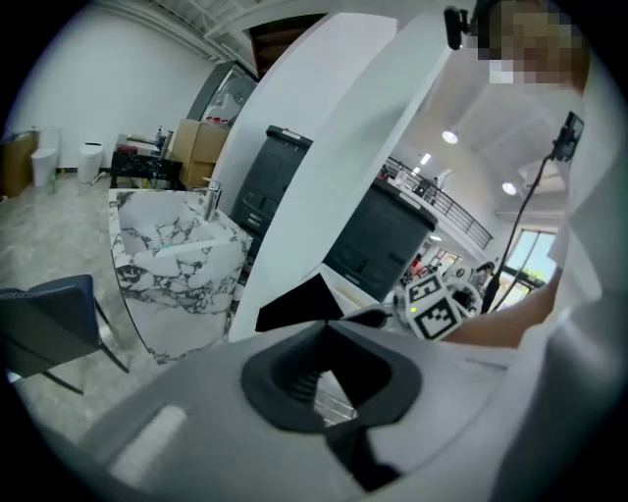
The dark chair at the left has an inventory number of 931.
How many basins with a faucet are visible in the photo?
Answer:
One basin.
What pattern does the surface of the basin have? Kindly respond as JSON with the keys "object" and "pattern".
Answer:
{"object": "basin", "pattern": "marble-like veining"}
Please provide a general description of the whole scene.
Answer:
The photo is a wide, fisheye view of a bright indoor space with white walls, a pale floor and an upper level behind a railing. A basin with a faucet, a dark chair, cardboard boxes and large dark containers are visible, along with white toilets in the background. A gripper occupies the foreground, and part of a person, with the face pixelated, appears at the right.
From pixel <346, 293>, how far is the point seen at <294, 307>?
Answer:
0.32 m
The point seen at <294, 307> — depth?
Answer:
0.37 m
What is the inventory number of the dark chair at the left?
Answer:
The inventory number of the dark chair is 931.
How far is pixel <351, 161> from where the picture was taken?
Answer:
0.42 m
